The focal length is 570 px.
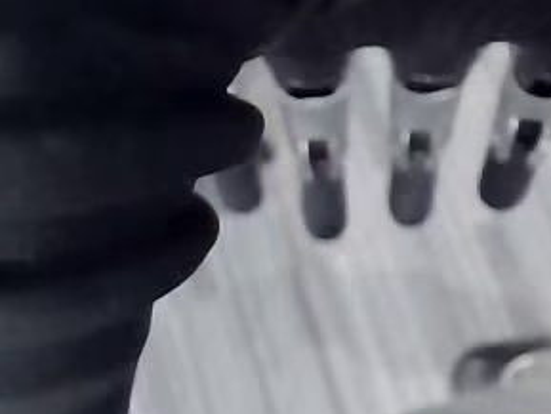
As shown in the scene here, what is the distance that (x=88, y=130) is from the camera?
0.053 meters

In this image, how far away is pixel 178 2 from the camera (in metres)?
0.053

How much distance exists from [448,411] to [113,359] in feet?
0.480

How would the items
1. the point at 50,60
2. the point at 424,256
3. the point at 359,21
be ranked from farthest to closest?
1. the point at 424,256
2. the point at 359,21
3. the point at 50,60

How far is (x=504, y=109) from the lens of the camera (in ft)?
0.492

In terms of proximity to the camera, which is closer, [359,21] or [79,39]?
[79,39]

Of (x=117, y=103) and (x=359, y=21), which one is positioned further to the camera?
(x=359, y=21)

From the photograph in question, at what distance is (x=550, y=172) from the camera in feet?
1.965

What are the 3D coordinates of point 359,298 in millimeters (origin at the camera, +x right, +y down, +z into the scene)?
(92, 100, 619)

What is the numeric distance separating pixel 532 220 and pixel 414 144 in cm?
48.7

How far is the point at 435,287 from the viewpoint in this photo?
59.8 cm

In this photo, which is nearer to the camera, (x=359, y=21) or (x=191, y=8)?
(x=191, y=8)

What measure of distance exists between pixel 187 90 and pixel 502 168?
0.468 feet

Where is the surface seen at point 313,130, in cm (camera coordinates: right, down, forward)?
(0.9, -1.7, 13.5)

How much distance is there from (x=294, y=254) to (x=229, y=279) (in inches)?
3.14

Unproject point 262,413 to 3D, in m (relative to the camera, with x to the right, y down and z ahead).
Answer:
(-0.015, 0.222, 0.612)

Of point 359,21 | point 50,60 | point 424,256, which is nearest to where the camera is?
point 50,60

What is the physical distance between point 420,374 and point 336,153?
47.7 cm

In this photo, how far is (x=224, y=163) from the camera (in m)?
0.065

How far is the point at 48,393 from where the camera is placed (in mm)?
69

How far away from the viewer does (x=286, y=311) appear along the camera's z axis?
2.091ft

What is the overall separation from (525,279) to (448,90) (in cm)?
49.6

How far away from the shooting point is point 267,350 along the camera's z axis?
631 millimetres
